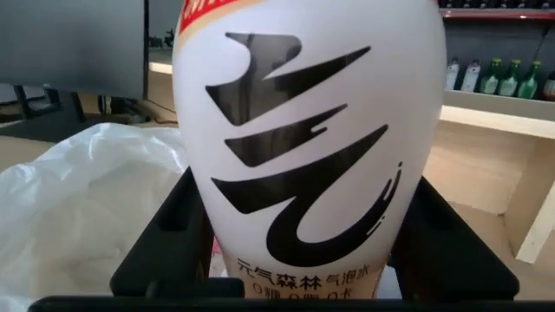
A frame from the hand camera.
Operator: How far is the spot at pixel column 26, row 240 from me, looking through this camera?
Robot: 0.277 m.
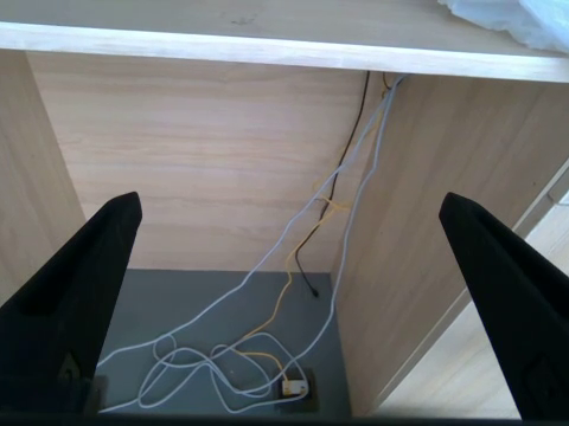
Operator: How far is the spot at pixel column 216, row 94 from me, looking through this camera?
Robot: 0.873 m.
